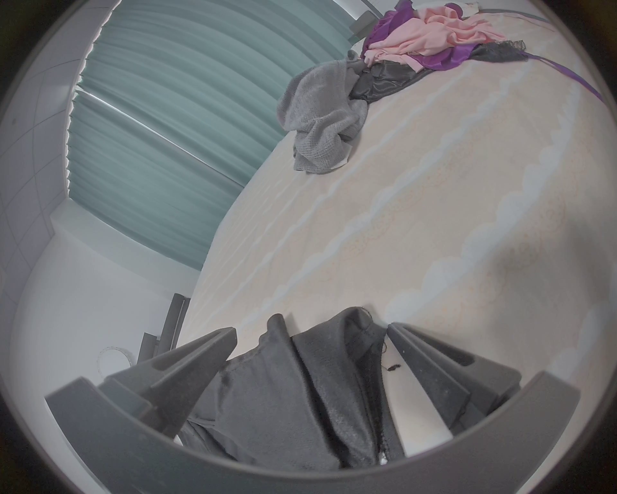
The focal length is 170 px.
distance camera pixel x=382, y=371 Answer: 7.5 centimeters
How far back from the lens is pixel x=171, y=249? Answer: 191.6 centimeters
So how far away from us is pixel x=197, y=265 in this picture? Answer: 220.7 centimeters
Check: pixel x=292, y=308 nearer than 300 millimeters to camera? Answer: yes
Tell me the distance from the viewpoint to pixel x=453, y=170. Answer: 8.8 centimeters
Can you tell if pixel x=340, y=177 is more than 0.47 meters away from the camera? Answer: no
